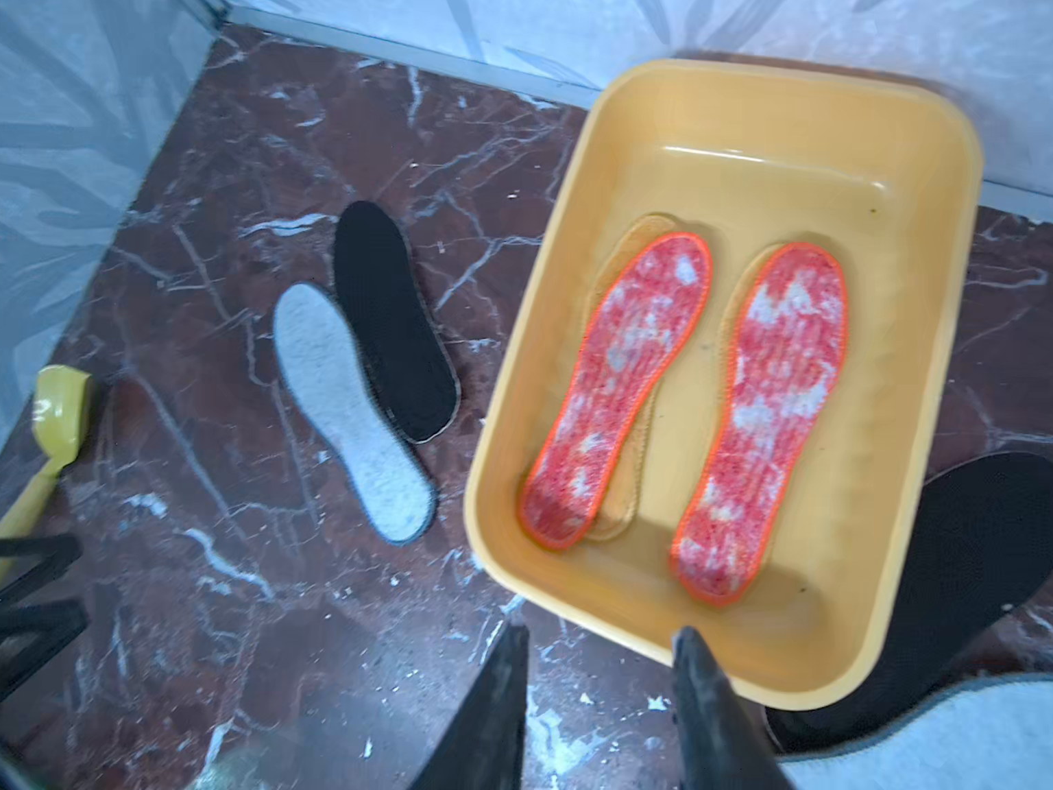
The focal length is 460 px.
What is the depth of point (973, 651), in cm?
28.9
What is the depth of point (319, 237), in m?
0.456
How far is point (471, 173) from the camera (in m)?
0.433
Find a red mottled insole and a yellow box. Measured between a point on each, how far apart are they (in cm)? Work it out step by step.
Red mottled insole: at (640, 325), depth ≈ 34.6 cm
Yellow box: at (841, 162), depth ≈ 34.0 cm
Difference in the image plane ≈ 18.5 cm
Depth difference = 34.6 - 34.0 = 0.6 cm
Total distance = √(difference in the image plane² + depth difference²) = √(18.5² + 0.6²) = 18.5 cm
